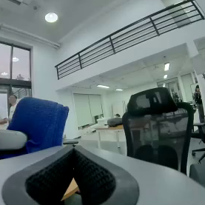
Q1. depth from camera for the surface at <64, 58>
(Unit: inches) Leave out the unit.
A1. 193.3

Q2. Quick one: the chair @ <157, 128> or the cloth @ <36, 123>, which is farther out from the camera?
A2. chair

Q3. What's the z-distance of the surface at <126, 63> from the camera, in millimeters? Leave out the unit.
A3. 3438

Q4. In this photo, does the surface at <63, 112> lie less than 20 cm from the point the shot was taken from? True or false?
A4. True

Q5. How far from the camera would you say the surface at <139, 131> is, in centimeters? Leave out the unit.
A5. 83.0

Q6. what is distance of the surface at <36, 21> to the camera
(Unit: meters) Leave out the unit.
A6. 3.660

